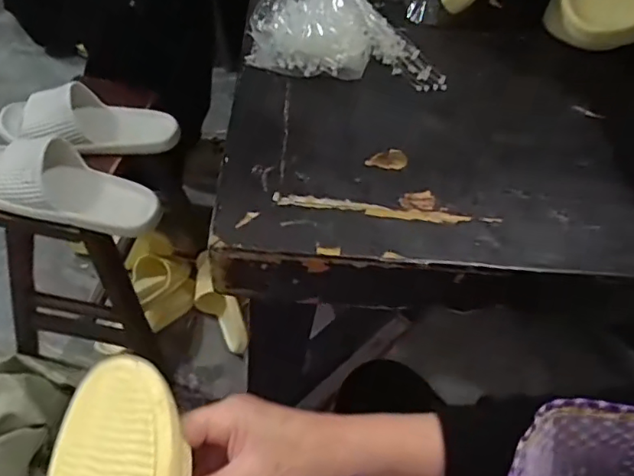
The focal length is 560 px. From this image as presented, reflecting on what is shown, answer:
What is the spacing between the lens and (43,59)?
195.8 cm

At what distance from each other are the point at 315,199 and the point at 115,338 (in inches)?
33.35

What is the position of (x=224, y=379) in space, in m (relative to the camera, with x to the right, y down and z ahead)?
(-0.203, 0.310, 1.226)

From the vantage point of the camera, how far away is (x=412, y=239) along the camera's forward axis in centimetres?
37.3

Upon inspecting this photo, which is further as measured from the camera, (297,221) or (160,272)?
(160,272)

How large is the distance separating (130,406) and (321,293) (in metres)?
0.142

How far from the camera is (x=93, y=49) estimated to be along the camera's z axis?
3.677ft

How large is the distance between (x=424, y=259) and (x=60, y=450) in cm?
26.6

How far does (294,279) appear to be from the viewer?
0.374m

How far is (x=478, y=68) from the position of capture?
0.504 metres

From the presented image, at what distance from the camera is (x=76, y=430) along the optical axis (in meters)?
0.361

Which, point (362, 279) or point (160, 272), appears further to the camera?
point (160, 272)

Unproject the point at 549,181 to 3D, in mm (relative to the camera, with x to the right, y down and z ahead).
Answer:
(168, -41, 411)

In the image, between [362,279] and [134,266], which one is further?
[134,266]

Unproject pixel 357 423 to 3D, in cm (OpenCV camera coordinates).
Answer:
(2.6, 12.0, 36.5)

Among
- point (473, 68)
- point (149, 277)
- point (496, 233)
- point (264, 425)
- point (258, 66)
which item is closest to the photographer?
point (264, 425)

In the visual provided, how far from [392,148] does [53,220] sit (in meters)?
0.563

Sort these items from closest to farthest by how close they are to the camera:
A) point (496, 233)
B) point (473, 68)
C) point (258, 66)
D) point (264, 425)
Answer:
point (264, 425) → point (496, 233) → point (258, 66) → point (473, 68)

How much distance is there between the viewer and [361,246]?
0.360 m

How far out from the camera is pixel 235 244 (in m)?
0.351

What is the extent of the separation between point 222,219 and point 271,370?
0.356 meters

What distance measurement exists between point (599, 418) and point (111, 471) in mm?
273

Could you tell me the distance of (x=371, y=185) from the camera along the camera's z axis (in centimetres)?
39.4
